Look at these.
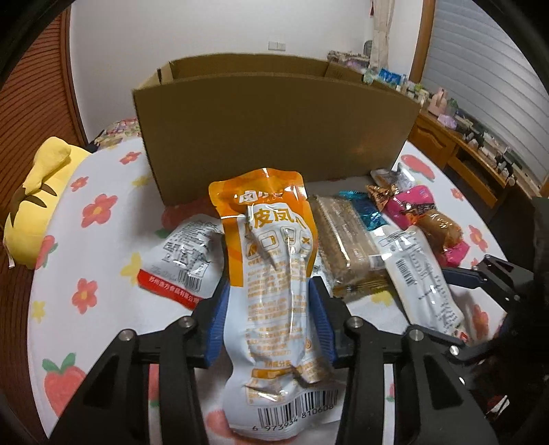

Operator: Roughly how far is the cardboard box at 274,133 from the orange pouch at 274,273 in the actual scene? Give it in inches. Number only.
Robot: 4.8
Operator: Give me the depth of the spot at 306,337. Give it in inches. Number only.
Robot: 3.5
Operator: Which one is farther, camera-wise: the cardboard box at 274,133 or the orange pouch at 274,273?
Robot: cardboard box
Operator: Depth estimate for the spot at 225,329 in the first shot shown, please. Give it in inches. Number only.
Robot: 3.6
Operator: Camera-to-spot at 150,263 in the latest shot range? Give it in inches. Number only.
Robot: 5.6
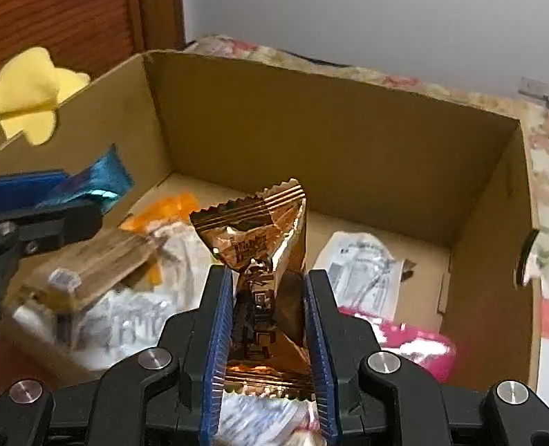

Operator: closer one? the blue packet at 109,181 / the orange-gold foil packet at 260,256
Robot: orange-gold foil packet
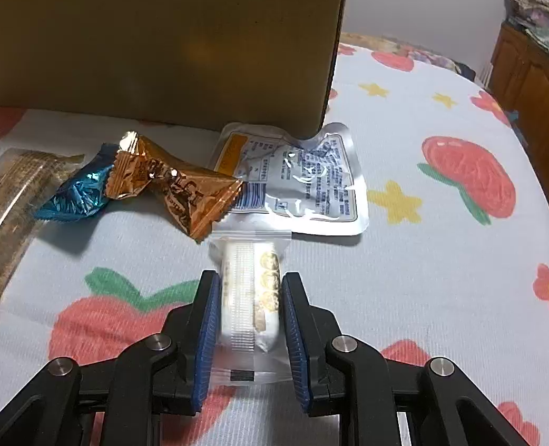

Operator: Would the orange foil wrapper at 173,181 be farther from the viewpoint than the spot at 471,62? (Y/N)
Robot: N
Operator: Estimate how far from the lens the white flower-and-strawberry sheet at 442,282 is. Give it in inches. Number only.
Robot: 5.4
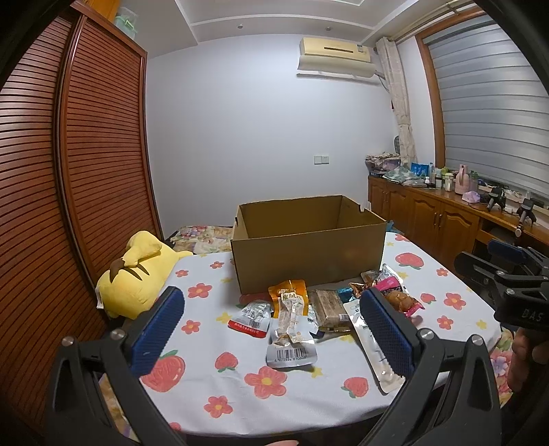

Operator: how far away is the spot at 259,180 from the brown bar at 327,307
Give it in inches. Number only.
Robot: 78.3
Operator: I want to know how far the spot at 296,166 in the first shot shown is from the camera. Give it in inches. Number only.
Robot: 8.2
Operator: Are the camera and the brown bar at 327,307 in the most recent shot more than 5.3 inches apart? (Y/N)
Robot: Y
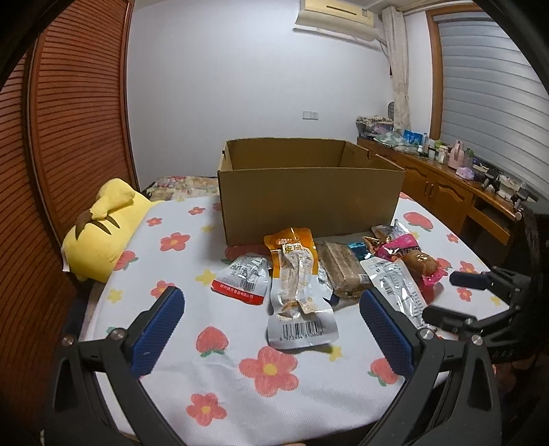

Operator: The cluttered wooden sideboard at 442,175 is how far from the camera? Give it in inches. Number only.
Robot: 41.9
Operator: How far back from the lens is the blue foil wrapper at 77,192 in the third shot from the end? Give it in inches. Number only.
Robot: 5.0
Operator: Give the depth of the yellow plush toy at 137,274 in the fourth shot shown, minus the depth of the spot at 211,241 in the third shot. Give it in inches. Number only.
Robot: 17.1
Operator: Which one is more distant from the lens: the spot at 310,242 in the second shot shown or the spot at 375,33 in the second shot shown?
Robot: spot at 375,33 in the second shot shown
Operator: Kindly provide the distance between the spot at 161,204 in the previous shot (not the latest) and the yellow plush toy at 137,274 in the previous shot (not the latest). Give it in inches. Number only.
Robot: 72.2
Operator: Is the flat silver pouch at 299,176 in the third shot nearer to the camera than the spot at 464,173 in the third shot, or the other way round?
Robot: flat silver pouch at 299,176 in the third shot
